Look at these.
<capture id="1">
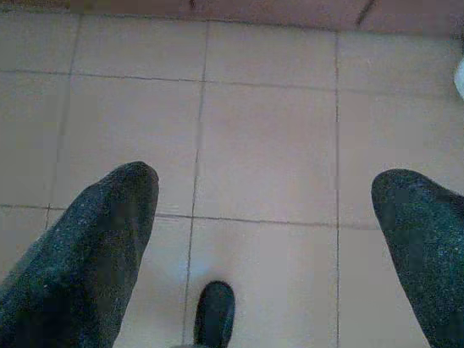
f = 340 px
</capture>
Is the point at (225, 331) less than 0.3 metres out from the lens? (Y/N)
N
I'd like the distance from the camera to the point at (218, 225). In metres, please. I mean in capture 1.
roughly 0.693 metres
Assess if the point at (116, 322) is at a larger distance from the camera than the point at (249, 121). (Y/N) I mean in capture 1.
N
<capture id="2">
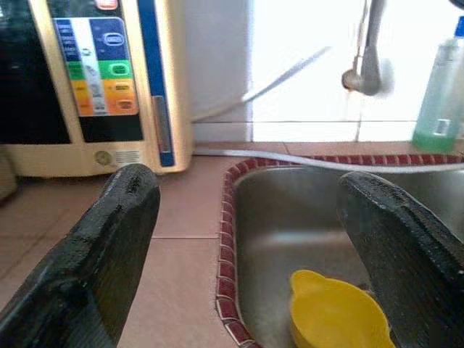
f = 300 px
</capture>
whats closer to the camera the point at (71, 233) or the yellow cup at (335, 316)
the point at (71, 233)
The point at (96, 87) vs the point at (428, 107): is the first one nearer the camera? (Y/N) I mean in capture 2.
Y
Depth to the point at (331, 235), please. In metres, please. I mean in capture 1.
roughly 0.700 metres
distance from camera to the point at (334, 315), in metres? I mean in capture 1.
roughly 0.676 metres
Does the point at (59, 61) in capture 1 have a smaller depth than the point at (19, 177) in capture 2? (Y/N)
N
